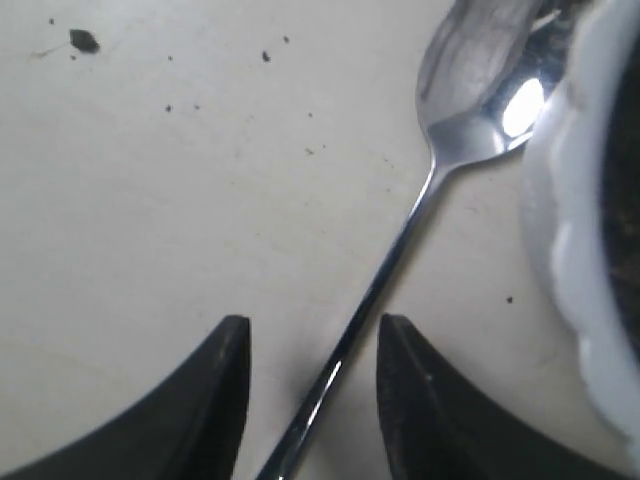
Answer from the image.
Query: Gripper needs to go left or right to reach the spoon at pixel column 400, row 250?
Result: That's right.
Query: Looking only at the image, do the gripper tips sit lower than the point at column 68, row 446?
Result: No.
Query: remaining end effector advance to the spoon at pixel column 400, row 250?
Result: 3.0 cm or so.
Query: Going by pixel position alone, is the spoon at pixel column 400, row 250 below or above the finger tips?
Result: In the camera image, the spoon at pixel column 400, row 250 is above the finger tips.
